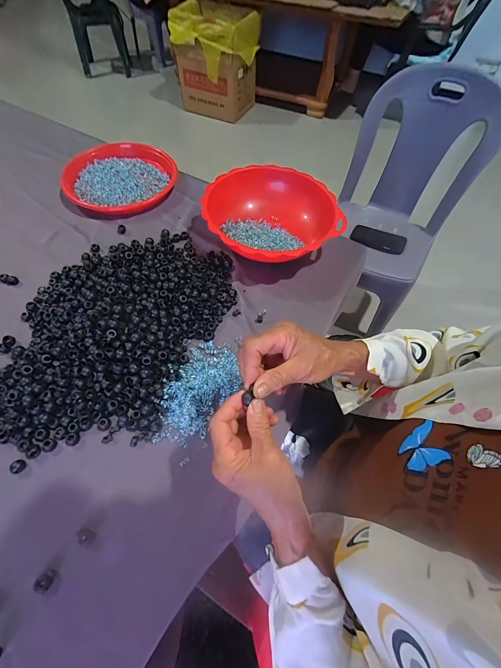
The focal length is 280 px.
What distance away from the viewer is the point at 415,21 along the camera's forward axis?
5.693ft

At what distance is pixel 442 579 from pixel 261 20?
2269 mm

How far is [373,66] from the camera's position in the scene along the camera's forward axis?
1939 mm

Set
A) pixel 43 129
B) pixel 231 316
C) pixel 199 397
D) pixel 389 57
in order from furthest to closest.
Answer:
1. pixel 389 57
2. pixel 43 129
3. pixel 231 316
4. pixel 199 397

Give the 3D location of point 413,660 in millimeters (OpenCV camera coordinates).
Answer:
(100, 200, 171)

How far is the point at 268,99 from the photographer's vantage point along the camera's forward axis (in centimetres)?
198.8

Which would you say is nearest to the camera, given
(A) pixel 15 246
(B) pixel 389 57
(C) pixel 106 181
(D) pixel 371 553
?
(D) pixel 371 553

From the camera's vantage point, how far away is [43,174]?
0.66m

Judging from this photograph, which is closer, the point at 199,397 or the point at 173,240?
the point at 199,397

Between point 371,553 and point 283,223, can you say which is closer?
point 371,553

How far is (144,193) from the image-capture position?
0.62 metres

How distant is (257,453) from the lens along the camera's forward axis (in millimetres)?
246

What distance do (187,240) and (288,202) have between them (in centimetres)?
21.7

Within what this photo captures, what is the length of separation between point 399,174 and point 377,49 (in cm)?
119.7

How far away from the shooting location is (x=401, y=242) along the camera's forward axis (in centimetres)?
89.7

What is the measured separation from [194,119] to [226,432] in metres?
2.40

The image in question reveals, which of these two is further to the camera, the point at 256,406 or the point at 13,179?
the point at 13,179

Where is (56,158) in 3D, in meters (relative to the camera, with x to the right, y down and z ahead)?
(-0.476, -0.431, 0.687)

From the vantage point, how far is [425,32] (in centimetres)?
180.0

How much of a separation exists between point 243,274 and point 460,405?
0.38 m

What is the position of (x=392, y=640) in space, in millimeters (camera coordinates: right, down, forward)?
(95, 205, 187)

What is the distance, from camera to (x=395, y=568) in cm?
19.9

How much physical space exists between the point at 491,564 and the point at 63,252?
680 mm
